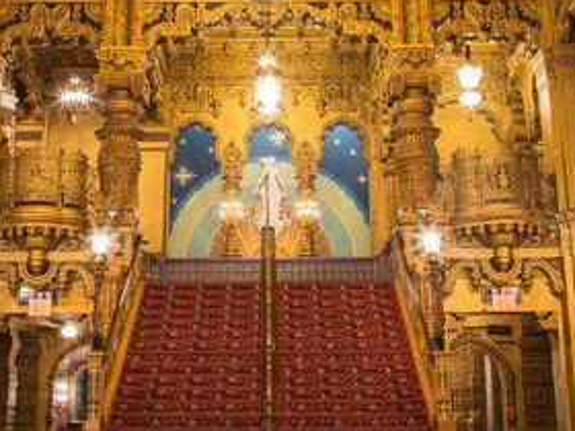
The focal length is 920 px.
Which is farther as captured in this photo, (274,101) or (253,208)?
(253,208)

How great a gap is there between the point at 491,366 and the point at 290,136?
608cm

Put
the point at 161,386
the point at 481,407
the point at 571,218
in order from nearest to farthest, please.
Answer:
1. the point at 161,386
2. the point at 571,218
3. the point at 481,407

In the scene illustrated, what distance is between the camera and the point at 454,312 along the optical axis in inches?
536

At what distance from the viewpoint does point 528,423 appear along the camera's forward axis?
1688 centimetres

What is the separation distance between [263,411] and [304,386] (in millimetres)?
1135

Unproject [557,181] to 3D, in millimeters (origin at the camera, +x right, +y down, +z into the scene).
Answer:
(3962, -518, 13702)

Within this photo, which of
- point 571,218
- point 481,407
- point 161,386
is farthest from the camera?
point 481,407

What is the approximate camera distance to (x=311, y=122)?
1950 cm

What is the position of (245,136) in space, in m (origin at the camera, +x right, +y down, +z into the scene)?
(-0.90, -1.68, 19.33)

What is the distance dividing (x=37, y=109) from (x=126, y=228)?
21.1 ft

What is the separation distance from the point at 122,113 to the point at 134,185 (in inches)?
48.4

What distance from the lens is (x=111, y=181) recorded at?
580 inches

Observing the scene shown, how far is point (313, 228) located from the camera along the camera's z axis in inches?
745

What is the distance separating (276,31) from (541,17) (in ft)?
19.5

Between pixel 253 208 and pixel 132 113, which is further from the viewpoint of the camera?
pixel 253 208

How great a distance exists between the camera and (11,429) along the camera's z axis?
16.6 metres

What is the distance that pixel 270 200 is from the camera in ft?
63.5

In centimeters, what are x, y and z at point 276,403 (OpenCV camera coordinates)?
(-14, 212, 1074)

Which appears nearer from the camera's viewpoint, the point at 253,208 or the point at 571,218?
the point at 571,218

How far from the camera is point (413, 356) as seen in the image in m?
11.5

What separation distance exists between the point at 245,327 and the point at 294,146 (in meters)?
7.34

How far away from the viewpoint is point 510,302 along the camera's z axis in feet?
44.2
